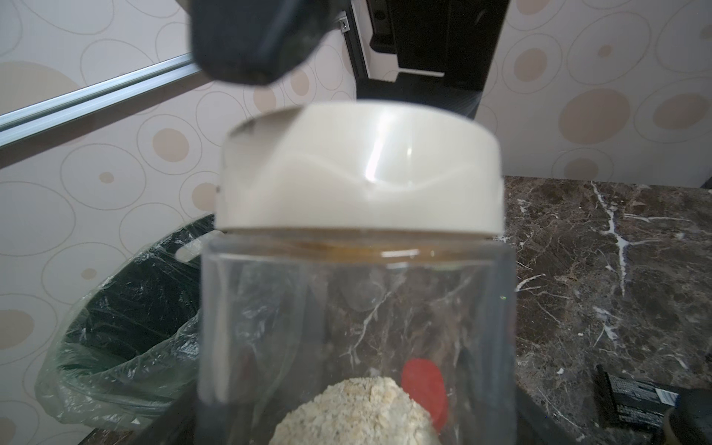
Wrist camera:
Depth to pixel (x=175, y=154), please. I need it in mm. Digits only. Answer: 492
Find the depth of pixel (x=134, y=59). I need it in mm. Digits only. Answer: 423
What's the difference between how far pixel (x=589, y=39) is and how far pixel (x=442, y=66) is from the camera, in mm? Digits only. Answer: 330
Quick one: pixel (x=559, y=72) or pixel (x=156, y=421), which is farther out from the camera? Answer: pixel (x=559, y=72)
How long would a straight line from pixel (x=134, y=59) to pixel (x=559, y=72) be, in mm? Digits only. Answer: 793
